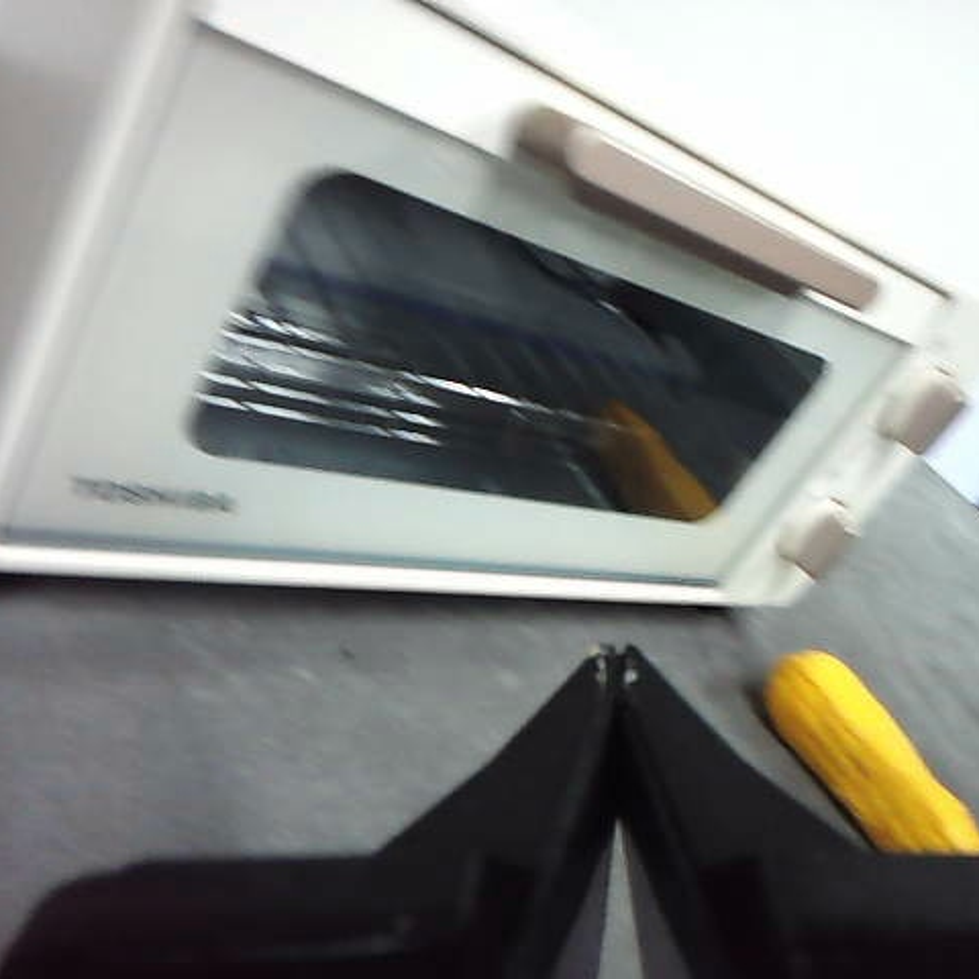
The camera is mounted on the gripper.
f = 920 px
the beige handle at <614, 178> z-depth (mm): 216
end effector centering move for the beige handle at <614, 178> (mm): left by 1 and up by 63
